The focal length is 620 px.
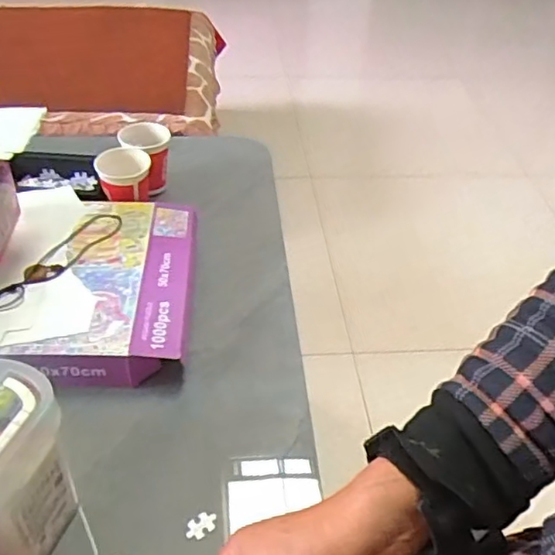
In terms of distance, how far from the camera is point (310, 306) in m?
1.656

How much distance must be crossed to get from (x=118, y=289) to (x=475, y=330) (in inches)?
47.19

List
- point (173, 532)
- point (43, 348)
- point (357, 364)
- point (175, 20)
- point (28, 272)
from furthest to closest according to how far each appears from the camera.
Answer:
point (175, 20) > point (357, 364) > point (28, 272) > point (43, 348) > point (173, 532)

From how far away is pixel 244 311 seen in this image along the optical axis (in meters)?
0.756

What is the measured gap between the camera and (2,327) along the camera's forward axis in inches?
24.89

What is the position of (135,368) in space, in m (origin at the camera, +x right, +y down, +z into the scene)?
(-0.146, 0.094, 0.636)

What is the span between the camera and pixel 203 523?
21.75 inches

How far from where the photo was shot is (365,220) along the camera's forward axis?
2.001 meters

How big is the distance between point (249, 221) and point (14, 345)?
1.282 feet

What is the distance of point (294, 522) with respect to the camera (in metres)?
0.355

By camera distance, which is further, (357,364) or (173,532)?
(357,364)

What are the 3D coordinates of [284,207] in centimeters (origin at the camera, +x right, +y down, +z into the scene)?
(2.1, -22.1, 193.2)

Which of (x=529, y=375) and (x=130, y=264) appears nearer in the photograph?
(x=529, y=375)

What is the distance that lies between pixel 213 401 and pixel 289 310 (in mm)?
168

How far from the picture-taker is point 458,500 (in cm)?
34.7

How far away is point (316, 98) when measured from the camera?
104.28 inches

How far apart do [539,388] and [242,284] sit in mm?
481

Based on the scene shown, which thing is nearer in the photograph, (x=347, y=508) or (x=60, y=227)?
(x=347, y=508)

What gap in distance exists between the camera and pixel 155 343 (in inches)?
25.01

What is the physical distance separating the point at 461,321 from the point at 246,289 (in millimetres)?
1044

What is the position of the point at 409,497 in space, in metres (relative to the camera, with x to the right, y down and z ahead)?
(0.073, 0.122, 0.347)

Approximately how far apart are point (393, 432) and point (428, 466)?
0.029 meters

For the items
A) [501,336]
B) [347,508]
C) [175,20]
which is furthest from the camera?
[175,20]
